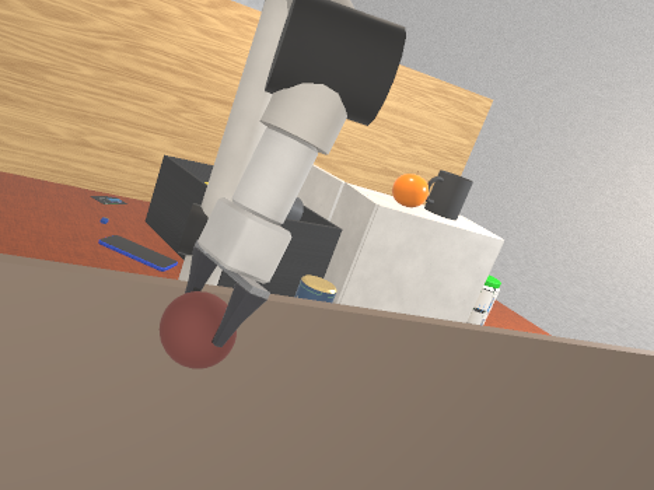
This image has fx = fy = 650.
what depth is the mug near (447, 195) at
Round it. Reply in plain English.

Roughly 1.5 m.

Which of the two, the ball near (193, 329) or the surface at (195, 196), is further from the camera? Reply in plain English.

I'd go with the surface at (195, 196).

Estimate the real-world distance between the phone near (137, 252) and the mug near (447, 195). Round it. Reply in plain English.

That's roughly 0.7 m.

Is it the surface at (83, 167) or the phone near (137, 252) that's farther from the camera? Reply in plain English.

The surface at (83, 167), I'd say.

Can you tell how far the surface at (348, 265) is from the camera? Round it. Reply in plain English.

About 1.4 m from the camera.

